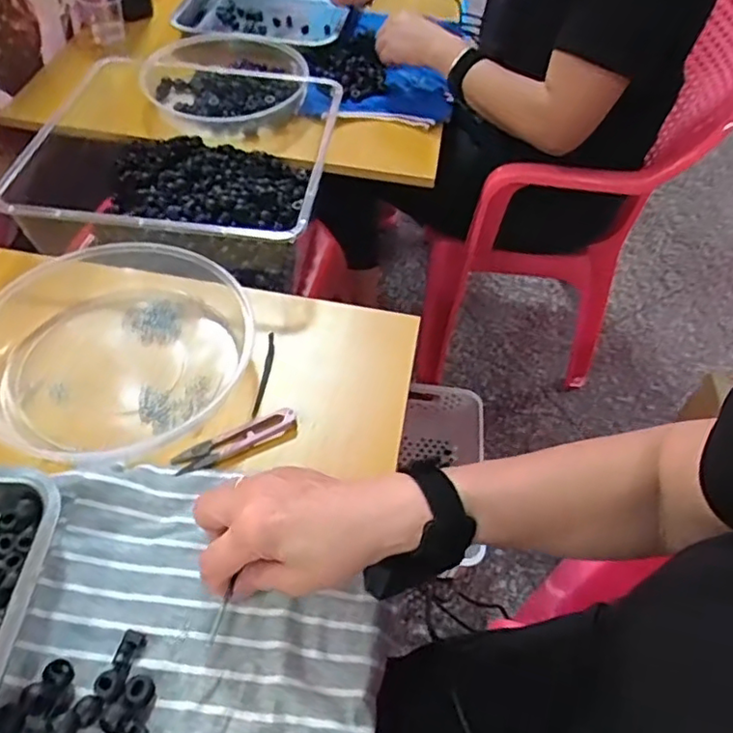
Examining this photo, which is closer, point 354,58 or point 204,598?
point 204,598

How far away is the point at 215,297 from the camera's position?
599 millimetres

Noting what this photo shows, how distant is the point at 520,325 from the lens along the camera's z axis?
4.358 ft

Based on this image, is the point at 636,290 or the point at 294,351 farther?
the point at 636,290

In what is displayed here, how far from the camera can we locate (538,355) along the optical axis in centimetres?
128.2

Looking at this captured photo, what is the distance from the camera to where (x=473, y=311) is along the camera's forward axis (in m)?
1.336

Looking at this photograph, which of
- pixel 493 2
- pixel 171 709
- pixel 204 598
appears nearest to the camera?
pixel 171 709

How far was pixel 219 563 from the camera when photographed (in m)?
0.392

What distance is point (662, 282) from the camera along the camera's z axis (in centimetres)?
143.2

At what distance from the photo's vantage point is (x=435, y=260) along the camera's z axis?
39.87 inches

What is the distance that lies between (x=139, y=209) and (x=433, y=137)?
40.6 centimetres

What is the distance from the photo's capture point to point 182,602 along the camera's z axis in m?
0.428

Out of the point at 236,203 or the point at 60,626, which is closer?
the point at 60,626

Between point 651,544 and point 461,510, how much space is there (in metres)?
0.134

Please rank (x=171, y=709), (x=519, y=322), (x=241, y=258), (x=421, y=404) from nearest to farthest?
1. (x=171, y=709)
2. (x=241, y=258)
3. (x=421, y=404)
4. (x=519, y=322)

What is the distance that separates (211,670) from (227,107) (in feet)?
2.329

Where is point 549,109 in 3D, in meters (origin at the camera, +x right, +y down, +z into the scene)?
(0.216, -0.304, 0.740)

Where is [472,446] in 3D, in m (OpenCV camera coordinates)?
(0.188, 0.141, 1.116)

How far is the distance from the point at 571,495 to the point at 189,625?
0.867ft

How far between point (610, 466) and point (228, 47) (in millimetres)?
816

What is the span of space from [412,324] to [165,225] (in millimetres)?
245

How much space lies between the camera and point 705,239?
1.517 m

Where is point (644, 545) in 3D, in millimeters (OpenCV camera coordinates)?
(184, 118, 419)
